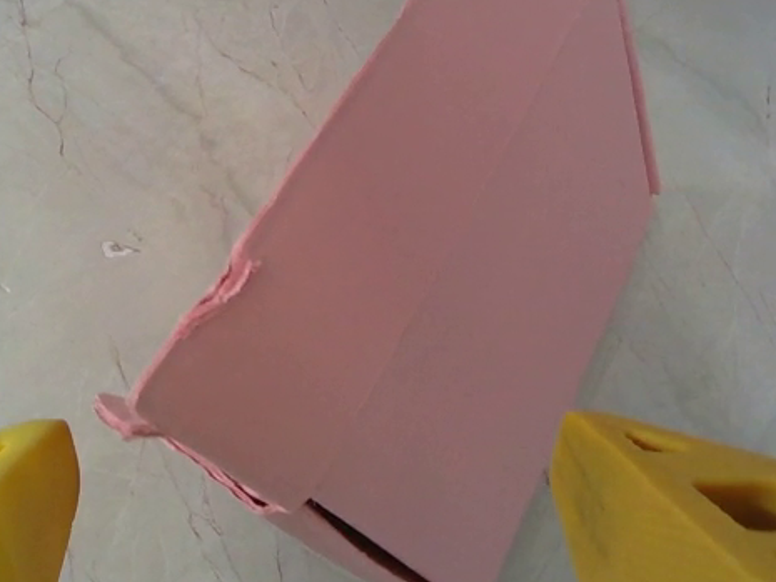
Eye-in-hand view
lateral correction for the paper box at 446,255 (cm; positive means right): 2.7
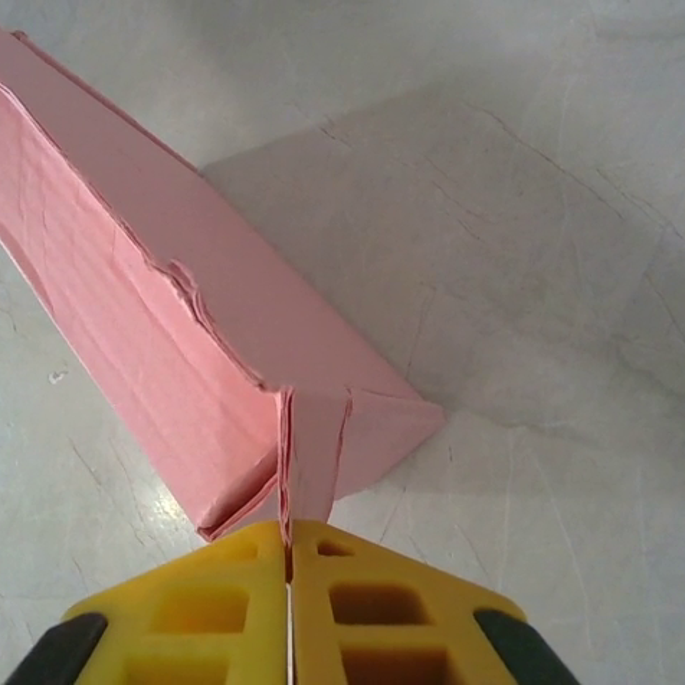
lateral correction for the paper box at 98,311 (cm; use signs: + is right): -4.4
